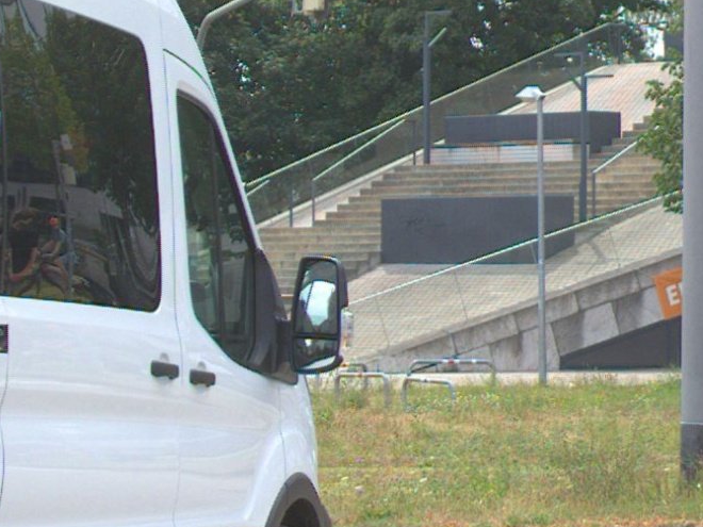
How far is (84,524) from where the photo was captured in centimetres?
916

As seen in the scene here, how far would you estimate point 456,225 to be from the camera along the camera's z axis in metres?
67.5

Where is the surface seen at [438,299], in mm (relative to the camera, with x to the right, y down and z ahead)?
(1546, 635, 65053)

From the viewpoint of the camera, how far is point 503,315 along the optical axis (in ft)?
205

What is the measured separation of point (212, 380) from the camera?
34.0ft

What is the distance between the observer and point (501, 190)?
7096cm

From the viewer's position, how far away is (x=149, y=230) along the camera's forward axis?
9801mm

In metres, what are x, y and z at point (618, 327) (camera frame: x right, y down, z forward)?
(4.61, 1.10, 63.00)

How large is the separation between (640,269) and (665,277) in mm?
479

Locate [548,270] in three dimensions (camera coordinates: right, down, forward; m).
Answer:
(3.51, 0.12, 65.03)

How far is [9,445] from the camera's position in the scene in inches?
340

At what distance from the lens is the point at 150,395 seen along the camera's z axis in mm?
9784

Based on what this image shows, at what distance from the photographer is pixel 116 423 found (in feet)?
30.7
